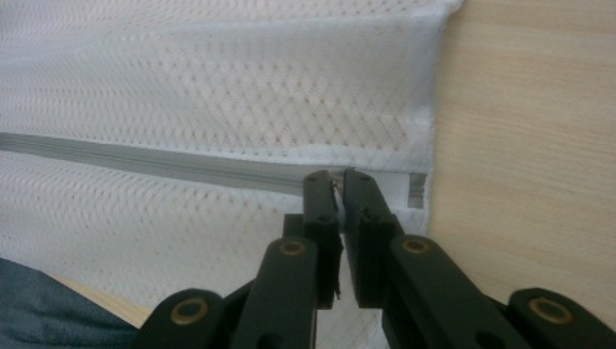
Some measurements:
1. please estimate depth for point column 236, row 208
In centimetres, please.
16 centimetres
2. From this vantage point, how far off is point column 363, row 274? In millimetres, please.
78 millimetres
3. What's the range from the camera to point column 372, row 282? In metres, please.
0.08 metres
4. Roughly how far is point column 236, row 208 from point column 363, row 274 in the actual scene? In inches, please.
4 inches
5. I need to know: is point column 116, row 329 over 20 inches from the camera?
No
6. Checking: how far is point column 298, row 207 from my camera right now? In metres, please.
0.15 metres
